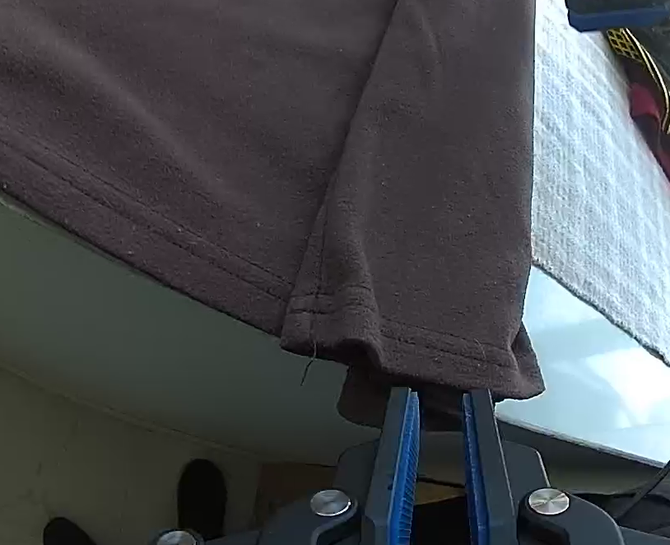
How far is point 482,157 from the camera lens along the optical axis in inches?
6.81

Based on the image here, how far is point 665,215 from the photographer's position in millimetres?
378

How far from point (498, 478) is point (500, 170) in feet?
0.404

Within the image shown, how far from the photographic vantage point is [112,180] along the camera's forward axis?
4.95 inches

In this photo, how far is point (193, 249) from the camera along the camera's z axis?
0.440 ft

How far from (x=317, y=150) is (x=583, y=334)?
0.596 ft

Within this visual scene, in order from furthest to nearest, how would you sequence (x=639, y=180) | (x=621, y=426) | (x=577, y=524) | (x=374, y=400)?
(x=639, y=180) → (x=621, y=426) → (x=374, y=400) → (x=577, y=524)

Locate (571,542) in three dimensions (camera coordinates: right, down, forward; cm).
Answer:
(3.3, 4.1, 6.1)

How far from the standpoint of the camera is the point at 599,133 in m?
0.326

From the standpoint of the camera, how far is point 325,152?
16.0 centimetres

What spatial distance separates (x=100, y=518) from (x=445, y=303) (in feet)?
2.358

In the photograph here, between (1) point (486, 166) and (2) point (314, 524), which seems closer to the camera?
(2) point (314, 524)

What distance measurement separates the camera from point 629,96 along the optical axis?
398 millimetres

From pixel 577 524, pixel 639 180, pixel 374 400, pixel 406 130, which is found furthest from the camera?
pixel 639 180

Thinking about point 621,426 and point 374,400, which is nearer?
point 374,400

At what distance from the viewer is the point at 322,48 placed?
0.568 feet

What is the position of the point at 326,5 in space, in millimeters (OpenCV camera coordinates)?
(-8, -105, 182)

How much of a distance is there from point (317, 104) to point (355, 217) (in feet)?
0.155

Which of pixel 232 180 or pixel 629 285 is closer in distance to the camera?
pixel 232 180

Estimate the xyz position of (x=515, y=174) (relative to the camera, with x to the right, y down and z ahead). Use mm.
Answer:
(65, -36, 175)

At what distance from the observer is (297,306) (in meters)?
0.133

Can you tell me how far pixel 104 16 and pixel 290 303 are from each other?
106mm
